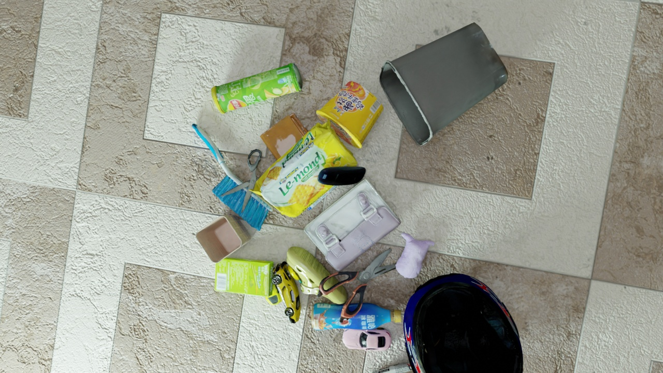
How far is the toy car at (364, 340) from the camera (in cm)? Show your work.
Endpoints: (342, 339), (391, 339)
Physical span ≈ 12.2 cm
Span in the image = 391 - 342 = 49 px
Focal length ≈ 480 px
Distance from the camera = focal length * physical span / span in the image = 480 * 12.2 / 49 = 119.5 cm
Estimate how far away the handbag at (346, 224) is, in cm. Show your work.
Endpoints: (319, 250), (383, 200)
Physical span ≈ 19.7 cm
Span in the image = sqrt((383 - 319)^2 + (250 - 200)^2) = 81 px
Distance from the camera = focal length * physical span / span in the image = 480 * 19.7 / 81 = 116.7 cm
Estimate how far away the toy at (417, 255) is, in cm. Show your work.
Endpoints: (417, 239), (405, 278)
Physical span ≈ 9.9 cm
Span in the image = sqrt((417 - 405)^2 + (278 - 239)^2) = 41 px
Distance from the camera = focal length * physical span / span in the image = 480 * 9.9 / 41 = 115.9 cm
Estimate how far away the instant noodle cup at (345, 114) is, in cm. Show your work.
Endpoints: (318, 109), (361, 148)
Physical span ≈ 13.9 cm
Span in the image = sqrt((361 - 318)^2 + (148 - 109)^2) = 58 px
Distance from the camera = focal length * physical span / span in the image = 480 * 13.9 / 58 = 115.0 cm
